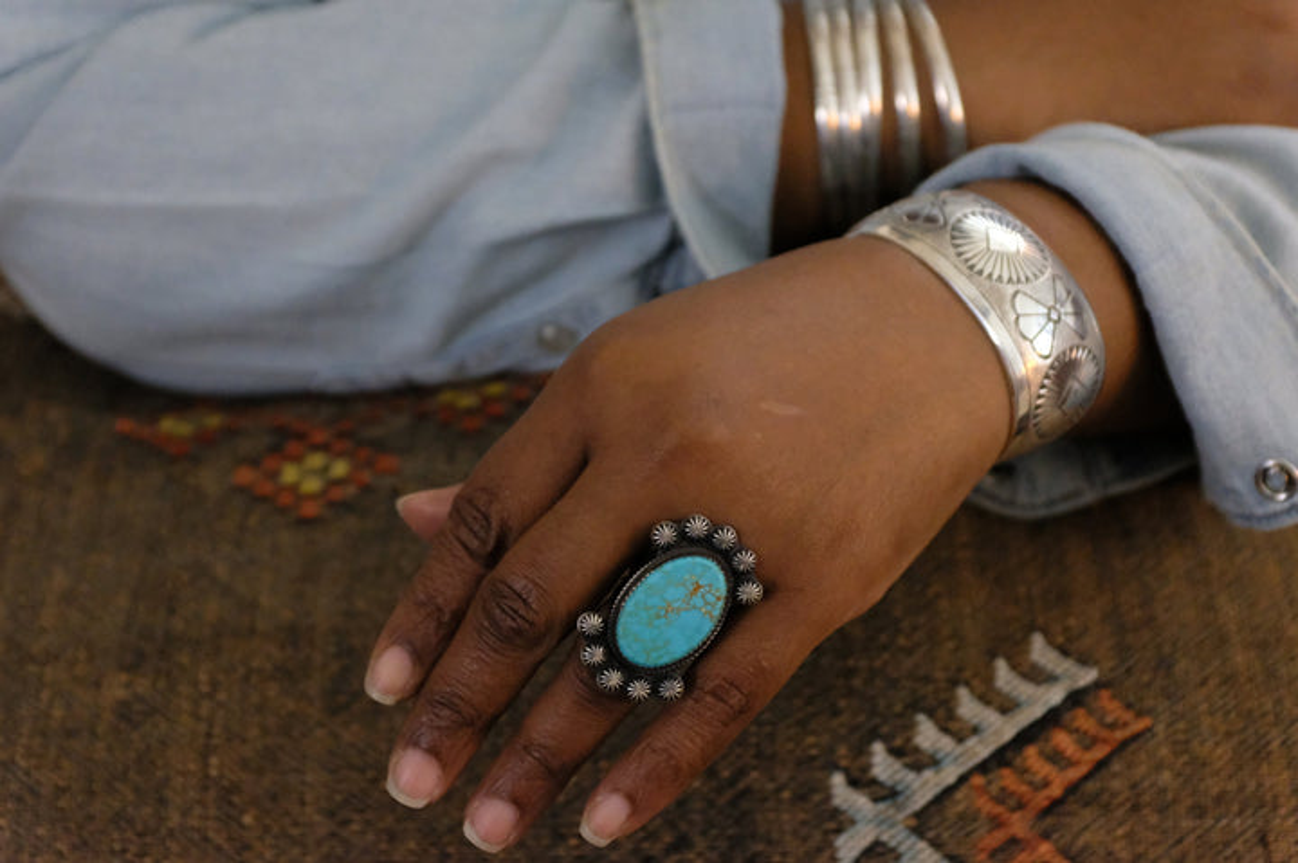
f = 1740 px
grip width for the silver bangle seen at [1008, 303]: 0.021 m.
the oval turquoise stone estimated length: 0.024 m.
